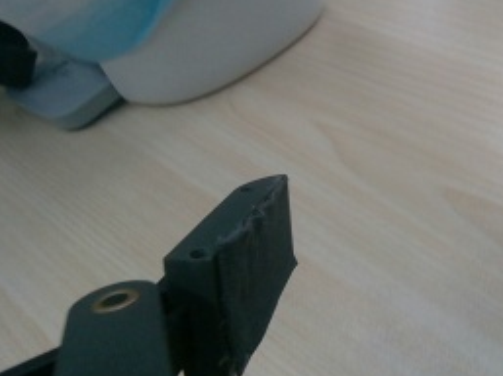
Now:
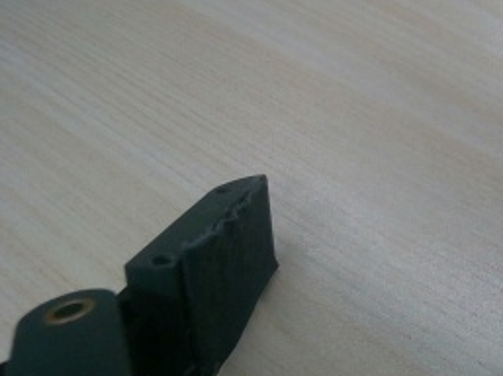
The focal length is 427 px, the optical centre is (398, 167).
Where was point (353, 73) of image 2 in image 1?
[386, 290]
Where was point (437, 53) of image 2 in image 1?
[451, 273]
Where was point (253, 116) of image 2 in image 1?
[310, 328]
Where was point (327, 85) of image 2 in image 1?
[367, 300]
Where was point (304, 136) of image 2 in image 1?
[349, 347]
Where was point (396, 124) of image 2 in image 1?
[420, 338]
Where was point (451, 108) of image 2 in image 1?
[462, 324]
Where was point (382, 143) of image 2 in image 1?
[409, 356]
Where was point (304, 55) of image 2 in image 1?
[349, 273]
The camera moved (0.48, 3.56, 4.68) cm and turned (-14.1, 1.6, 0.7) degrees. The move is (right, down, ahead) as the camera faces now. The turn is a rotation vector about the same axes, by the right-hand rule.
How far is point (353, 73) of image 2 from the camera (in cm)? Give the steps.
Same point in image 1: (386, 290)
Lens distortion: small
Without the rotation = (386, 290) rotated by (14.1, -1.6, -0.7) degrees = (376, 182)
Disparity in y = 182 - 73 = 109 px
Pixels from centre = 182 - 167 = 15 px
Depth = (focal length * move down - pixels from centre * move ahead) / disparity = (427 * 3.56 - 15 * 4.68) / 109 = (1520.12 - 70.2) / 109 = 1449.92 / 109 = 13.3 cm
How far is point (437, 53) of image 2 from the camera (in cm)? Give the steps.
Same point in image 1: (451, 273)
Lens distortion: small
Without the rotation = (451, 273) rotated by (14.1, -1.6, -0.7) degrees = (438, 165)
Disparity in y = 165 - 53 = 112 px
Pixels from centre = 165 - 167 = -2 px
Depth = (focal length * move down - pixels from centre * move ahead) / disparity = (427 * 3.56 - (-2) * 4.68) / 112 = (1520.12 - (-9.36)) / 112 = 1529.48 / 112 = 13.7 cm
